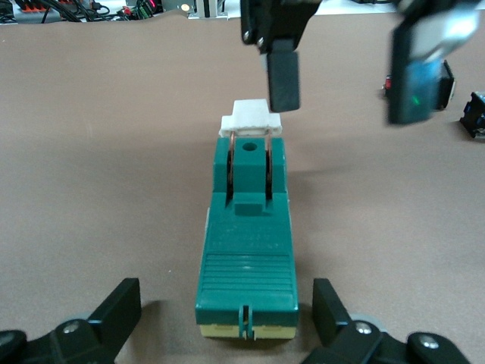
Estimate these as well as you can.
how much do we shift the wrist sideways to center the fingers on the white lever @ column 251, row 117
Roughly 14 millimeters to the right.
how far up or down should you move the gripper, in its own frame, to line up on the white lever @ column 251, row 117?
The gripper should go 103 millimeters up.
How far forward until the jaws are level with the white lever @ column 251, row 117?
35 millimeters in the pointing direction.
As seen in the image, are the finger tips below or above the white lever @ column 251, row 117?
In the image, the finger tips are below the white lever @ column 251, row 117.
